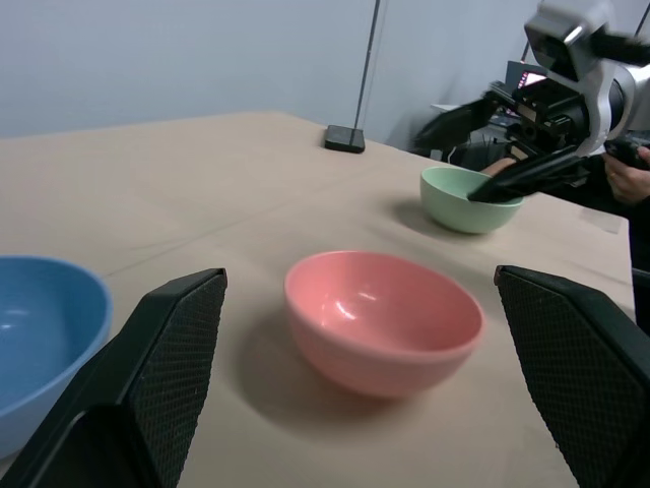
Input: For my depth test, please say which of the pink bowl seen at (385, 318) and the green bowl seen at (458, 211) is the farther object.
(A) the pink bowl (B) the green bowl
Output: (B)
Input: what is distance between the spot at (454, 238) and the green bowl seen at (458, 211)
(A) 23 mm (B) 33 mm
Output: (B)
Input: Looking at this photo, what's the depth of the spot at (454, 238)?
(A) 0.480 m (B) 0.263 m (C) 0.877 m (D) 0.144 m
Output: (A)
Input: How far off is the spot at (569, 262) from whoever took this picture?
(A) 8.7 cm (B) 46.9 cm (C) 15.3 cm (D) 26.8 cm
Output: (B)
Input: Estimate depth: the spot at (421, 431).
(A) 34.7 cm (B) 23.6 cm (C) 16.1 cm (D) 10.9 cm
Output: (B)
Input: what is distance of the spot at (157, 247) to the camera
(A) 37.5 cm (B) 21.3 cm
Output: (A)
